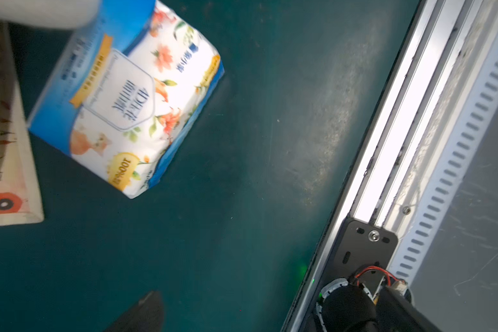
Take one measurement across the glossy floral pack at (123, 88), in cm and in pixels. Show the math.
Actual size ≈ 12.2 cm
Endpoints: (79, 163), (171, 10)
Size in pixels = √((171 - 79)² + (163 - 10)²) = 179 px
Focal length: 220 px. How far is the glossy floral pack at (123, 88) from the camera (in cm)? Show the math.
Distance = focal length · actual size / size in pixels = 220 · 12.2 / 179 = 15.0 cm
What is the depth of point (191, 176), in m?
0.24
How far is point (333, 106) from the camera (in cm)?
23.9
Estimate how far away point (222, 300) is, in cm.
26.8
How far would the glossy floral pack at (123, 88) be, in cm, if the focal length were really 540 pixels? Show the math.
Distance = focal length · actual size / size in pixels = 540 · 12.2 / 179 = 36.8 cm
